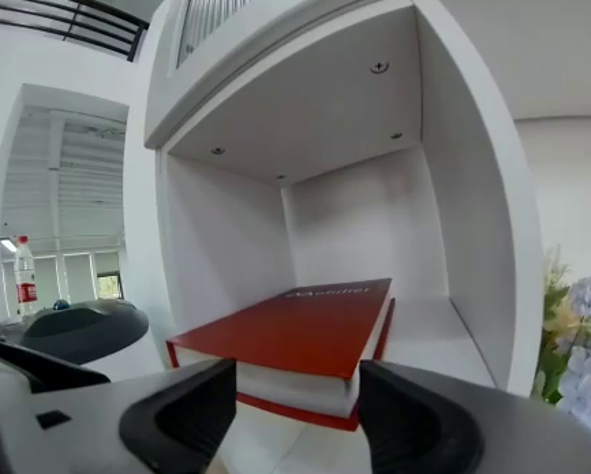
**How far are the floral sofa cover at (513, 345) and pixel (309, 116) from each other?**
I don't see the floral sofa cover anywhere in the frame.

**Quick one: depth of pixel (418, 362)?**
It's about 12.7cm away.

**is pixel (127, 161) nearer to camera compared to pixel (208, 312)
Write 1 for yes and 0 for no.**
0

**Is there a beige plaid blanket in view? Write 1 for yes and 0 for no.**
0

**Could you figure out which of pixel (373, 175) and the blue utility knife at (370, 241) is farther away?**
I can't spot any blue utility knife.

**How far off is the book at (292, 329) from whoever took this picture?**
I'd estimate 12.9cm.

